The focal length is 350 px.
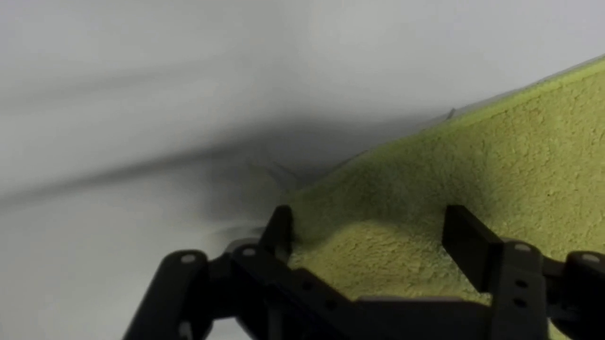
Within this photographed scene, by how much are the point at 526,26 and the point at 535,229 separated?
9.4cm

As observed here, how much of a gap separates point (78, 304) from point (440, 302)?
0.16 metres

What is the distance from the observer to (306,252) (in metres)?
0.16

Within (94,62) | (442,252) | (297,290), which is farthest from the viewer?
(442,252)

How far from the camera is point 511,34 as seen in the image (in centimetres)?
15.1

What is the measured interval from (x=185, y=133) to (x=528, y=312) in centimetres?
13.3

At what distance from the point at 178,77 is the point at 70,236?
0.09 meters

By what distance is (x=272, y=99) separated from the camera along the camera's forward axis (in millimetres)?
149

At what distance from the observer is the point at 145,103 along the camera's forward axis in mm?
146

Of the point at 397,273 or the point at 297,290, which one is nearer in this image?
the point at 297,290

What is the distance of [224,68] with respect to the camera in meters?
0.14

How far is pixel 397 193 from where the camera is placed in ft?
0.52

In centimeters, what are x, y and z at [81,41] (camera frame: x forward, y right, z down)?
(14.0, -9.0, -5.3)

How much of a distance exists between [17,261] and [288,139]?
0.13 meters

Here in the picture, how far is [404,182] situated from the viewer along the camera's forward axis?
0.16 metres

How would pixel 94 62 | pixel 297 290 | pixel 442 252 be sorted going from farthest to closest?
pixel 442 252 > pixel 94 62 > pixel 297 290

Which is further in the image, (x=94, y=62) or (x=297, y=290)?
(x=94, y=62)

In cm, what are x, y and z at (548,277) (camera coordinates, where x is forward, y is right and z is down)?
(11.3, 8.0, 3.4)

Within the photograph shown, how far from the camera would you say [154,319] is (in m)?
0.09

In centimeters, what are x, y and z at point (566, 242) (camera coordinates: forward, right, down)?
(16.9, 12.8, 3.4)

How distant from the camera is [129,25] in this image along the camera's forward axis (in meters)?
0.14

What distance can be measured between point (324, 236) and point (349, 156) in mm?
38

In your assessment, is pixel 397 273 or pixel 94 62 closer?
pixel 94 62
